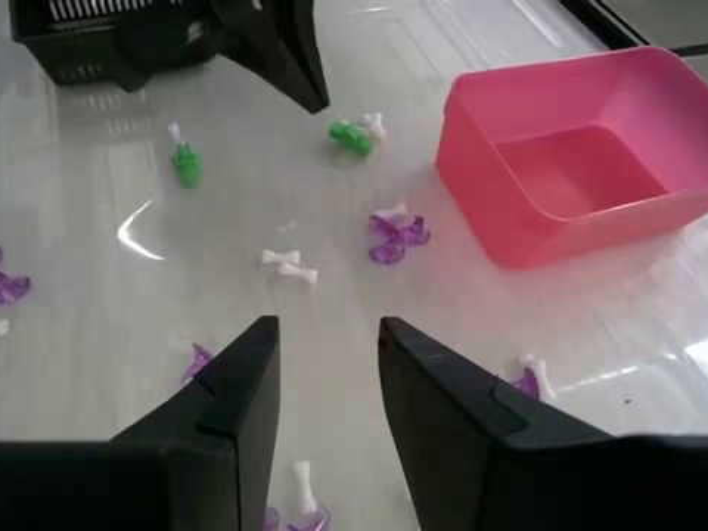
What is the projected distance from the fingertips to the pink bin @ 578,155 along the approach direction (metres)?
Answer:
0.287 m
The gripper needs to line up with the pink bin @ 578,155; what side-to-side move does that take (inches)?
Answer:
Right 8.4 in
